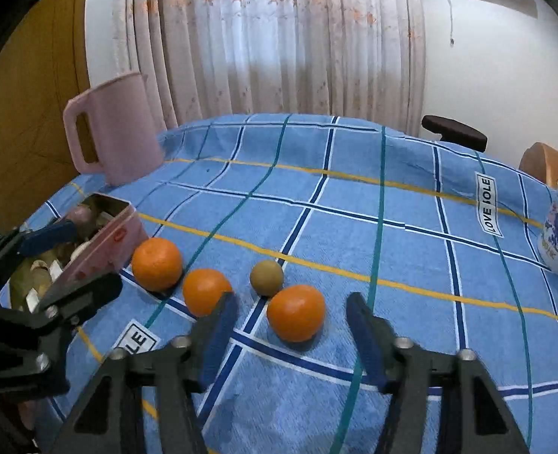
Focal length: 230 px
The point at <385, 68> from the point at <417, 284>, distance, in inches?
Straight-line distance, the point at <385, 68> to the point at <417, 284>: 77.1 inches.
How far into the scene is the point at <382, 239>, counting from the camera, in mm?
Seen from the camera, the point at <382, 239> lies at a depth of 201 millimeters.
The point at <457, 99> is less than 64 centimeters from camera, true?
nope
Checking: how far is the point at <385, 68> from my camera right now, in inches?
The range from the camera to the point at <385, 68> is 54.8 inches.
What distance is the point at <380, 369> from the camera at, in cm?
The point at <380, 369> sits 6.3 centimeters from the camera.
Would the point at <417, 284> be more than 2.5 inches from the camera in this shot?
yep
